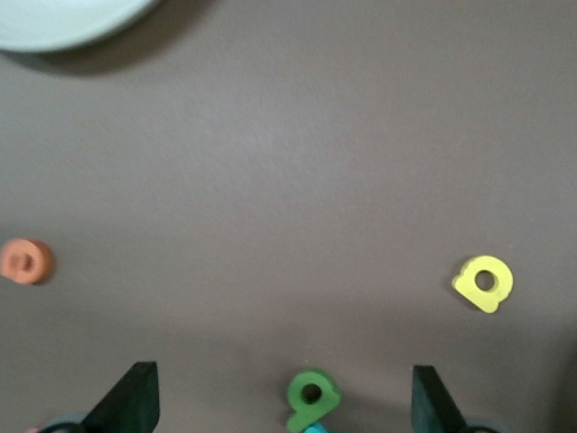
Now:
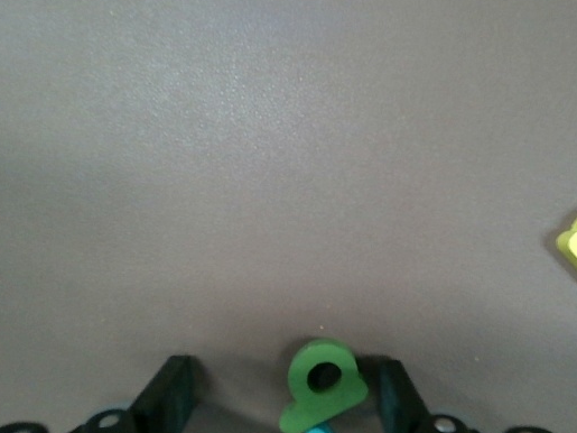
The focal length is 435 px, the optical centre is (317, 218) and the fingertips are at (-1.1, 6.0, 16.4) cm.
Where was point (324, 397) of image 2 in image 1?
[312, 406]
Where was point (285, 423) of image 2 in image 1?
[290, 425]
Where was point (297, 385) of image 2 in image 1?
[294, 399]
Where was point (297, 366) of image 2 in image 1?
[293, 387]
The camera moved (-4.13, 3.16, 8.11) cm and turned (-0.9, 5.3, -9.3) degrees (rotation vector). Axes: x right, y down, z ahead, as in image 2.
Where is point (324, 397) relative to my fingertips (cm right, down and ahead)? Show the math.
Same point in image 1: (312, 406)
Lens distortion: small
Corrected for the turn = (312, 406) rotated by (0.9, -5.3, 9.3) degrees = (242, 393)
Parallax in x = 242 - 324 = -82 px
Pixels from centre = 242 - 317 = -75 px
Depth = (focal length · move right - pixels from centre · move ahead) / parallax = (435 · (-4.13) - (-75) · 8.11) / (-82) = (-1796.55 - (-608.25)) / (-82) = -1188.3 / (-82) = 14.5 cm
Right of the camera = (x - centre x) · depth / focal length = (324 - 317) · 14.5 / 435 = 0.2 cm
Down from the camera = (y - centre y) · depth / focal length = (397 - 218) · 14.5 / 435 = 6.0 cm
Offset = (right, down, depth) - fingertips = (0.2, 6.0, 14.5) - (-1.1, 6.0, 16.4) = (1.3, 0.0, -1.9) cm
Would closing now pinch that exact spot? yes
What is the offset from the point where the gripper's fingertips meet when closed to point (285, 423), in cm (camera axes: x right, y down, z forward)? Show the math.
Same point in image 1: (290, 425)
Lens distortion: small
Corrected for the turn = (290, 425) rotated by (0.9, -5.3, 9.3) degrees = (217, 409)
Parallax in x = 217 - 285 = -68 px
Pixels from centre = 217 - 317 = -100 px
Depth = (focal length · move right - pixels from centre · move ahead) / parallax = (435 · (-4.13) - (-100) · 8.11) / (-68) = (-1796.55 - (-811)) / (-68) = -985.55 / (-68) = 14.5 cm
Right of the camera = (x - centre x) · depth / focal length = (285 - 317) · 14.5 / 435 = -1.1 cm
Down from the camera = (y - centre y) · depth / focal length = (423 - 218) · 14.5 / 435 = 6.8 cm
Offset = (right, down, depth) - fingertips = (-1.1, 6.8, 14.5) - (-1.1, 6.0, 16.4) = (0.0, 0.8, -1.9) cm
Would closing now pinch that exact spot? yes
